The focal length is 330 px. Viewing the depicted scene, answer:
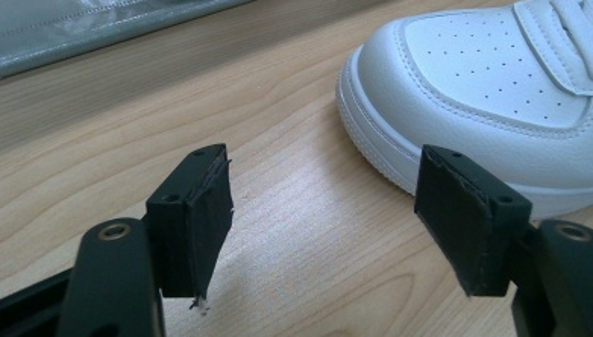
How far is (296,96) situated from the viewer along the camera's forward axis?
0.634 ft

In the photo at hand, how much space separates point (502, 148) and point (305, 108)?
0.101 m

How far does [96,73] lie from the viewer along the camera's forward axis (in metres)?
0.182

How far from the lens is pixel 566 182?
0.462 ft

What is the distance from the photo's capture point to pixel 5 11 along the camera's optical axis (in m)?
0.193

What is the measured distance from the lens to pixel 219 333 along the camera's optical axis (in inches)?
5.02

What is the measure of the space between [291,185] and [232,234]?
1.47 inches

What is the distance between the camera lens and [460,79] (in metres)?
0.142

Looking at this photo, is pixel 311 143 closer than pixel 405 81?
No

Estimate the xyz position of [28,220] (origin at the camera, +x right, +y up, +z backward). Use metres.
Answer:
(-0.113, -0.022, -0.139)

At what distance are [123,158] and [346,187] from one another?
0.110m

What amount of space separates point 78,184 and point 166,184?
3.79 inches

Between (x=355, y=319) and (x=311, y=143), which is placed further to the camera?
(x=311, y=143)

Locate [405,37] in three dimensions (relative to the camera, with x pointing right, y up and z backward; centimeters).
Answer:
(5.1, 6.1, -15.2)

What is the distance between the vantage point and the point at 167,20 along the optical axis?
20.5 cm

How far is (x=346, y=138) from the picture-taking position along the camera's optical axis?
0.601 feet

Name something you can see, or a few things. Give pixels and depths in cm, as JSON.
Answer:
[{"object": "sneaker", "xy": [483, 88], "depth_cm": 14.1}]

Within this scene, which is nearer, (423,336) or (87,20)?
(423,336)
